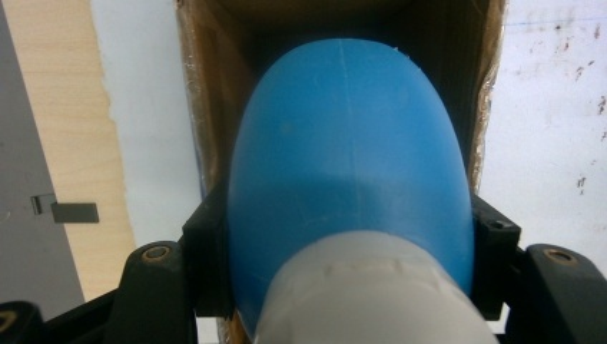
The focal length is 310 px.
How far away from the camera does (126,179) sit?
287 mm

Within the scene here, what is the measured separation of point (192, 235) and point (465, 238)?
0.065 m

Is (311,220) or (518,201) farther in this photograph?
(518,201)

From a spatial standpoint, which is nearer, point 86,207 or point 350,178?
point 350,178

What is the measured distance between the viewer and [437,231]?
69mm

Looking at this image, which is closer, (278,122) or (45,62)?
(278,122)

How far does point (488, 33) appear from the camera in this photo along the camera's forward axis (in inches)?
3.83

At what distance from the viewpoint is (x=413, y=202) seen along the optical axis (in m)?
0.068

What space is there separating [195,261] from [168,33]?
9.45 inches

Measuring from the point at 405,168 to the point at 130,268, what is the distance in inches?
2.44

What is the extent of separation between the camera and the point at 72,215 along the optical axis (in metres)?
0.312

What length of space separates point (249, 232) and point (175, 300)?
2.1 centimetres

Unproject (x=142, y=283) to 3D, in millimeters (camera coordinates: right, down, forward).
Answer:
(-31, 21, 60)

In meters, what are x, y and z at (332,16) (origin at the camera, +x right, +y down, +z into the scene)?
(0.017, -0.090, 0.180)

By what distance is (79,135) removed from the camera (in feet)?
0.953

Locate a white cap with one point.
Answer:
(365, 294)

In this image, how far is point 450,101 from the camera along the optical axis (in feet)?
0.389

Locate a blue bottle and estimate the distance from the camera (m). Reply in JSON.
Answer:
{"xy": [351, 144], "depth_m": 0.069}

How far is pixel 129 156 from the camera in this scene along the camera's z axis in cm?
28.1
